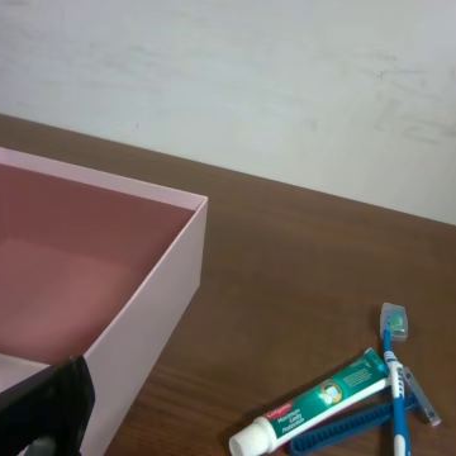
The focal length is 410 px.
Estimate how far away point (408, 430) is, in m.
0.29
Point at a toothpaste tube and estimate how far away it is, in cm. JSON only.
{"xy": [361, 379], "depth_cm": 30.9}
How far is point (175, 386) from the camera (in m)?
0.29
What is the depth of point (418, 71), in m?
0.54
